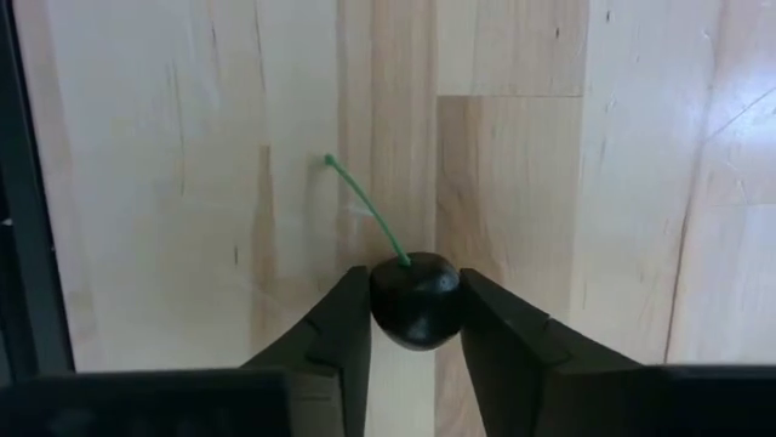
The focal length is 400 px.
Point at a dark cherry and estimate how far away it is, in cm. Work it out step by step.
Location: (416, 293)
Opposite edges: (412, 252), (420, 349)
Size in the image = sqrt((420 - 412)**2 + (349 - 252)**2) = 97 px
True size ~ 2.4 cm
Depth = focal length * true size / size in the image = 400 * 2.4 / 97 = 9.9 cm
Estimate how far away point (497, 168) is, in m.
0.116
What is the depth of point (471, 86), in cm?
11.0
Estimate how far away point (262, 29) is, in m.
0.099
